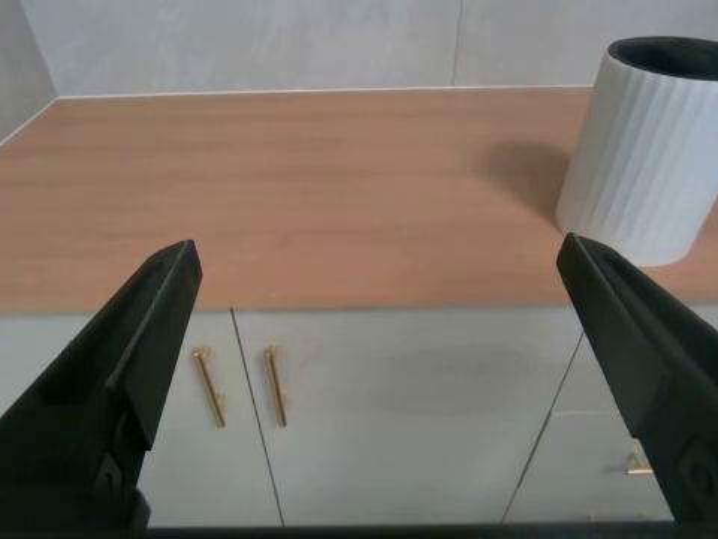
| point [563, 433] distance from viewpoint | 28 in. |
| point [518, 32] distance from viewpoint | 36 in. |
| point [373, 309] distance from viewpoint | 20 in. |
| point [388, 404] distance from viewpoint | 26 in. |
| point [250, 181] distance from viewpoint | 27 in. |
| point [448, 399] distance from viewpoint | 25 in. |
